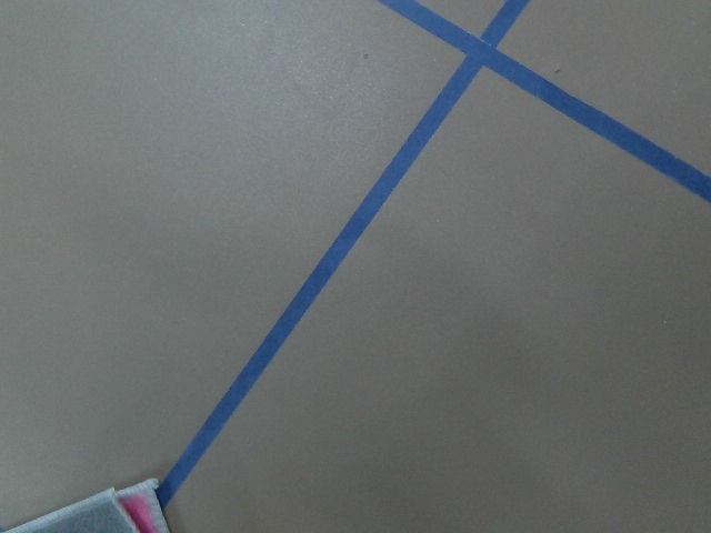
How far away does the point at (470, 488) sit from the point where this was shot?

25.5 centimetres

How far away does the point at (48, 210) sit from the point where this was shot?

32.5 centimetres

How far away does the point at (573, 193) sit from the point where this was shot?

25.4 centimetres

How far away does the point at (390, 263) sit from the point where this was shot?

27.2 centimetres

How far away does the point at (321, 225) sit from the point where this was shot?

28.3 centimetres

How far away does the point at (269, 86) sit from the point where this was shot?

29.6 centimetres

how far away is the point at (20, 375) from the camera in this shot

32.1 centimetres

